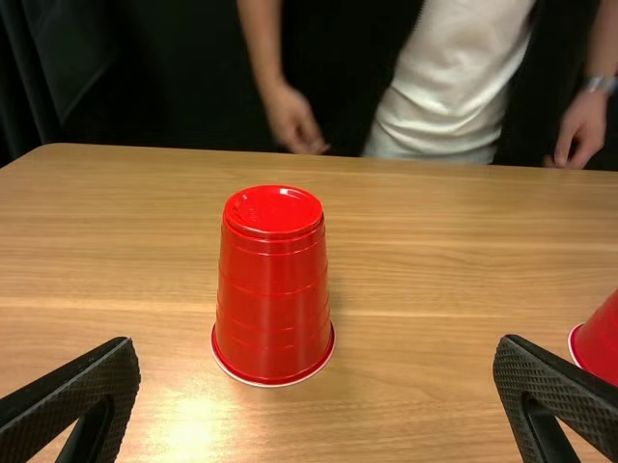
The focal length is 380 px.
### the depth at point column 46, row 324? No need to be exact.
29 centimetres

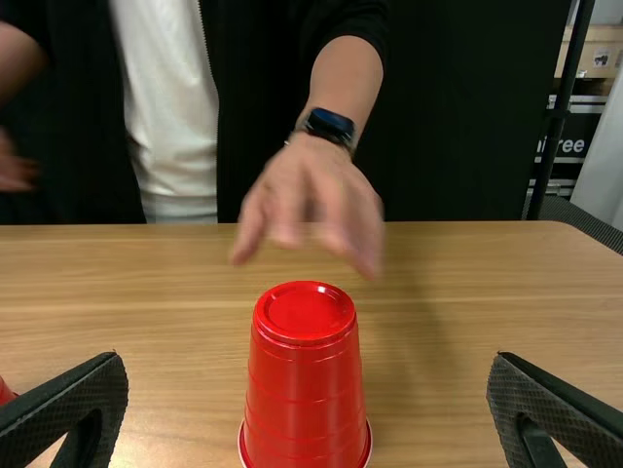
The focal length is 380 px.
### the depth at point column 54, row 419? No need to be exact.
7 centimetres

